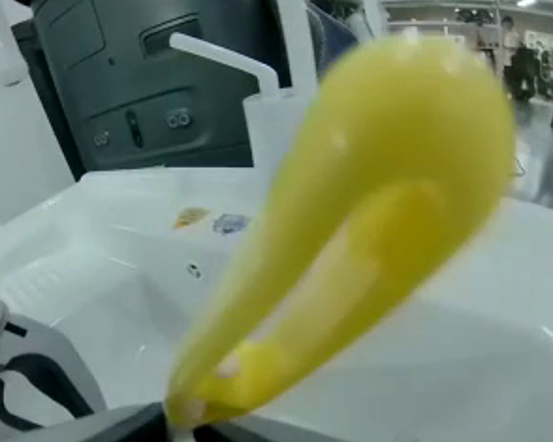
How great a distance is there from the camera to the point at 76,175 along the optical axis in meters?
0.68

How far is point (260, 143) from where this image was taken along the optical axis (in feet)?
0.63

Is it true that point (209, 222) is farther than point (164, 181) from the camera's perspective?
No

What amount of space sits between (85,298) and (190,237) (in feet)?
0.51

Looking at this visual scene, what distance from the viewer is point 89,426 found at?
0.06 meters

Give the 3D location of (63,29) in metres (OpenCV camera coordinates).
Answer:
(-0.443, -0.473, 0.483)

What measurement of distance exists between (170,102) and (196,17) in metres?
0.17

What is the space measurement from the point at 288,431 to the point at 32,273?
1.357 feet

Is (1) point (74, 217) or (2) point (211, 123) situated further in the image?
(2) point (211, 123)

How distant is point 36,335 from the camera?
133 millimetres

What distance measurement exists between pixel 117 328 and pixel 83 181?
1.052 ft

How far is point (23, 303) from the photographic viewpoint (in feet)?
0.82

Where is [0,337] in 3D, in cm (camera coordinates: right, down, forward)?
(-16.5, 6.8, 11.0)

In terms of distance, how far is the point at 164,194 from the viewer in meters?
0.35

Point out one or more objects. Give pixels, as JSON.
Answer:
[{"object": "yellow handle", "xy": [350, 234]}]

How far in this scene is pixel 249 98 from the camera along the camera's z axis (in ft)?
0.64

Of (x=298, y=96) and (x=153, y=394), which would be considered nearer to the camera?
(x=298, y=96)

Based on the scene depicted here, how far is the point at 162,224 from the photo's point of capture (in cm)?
29.5
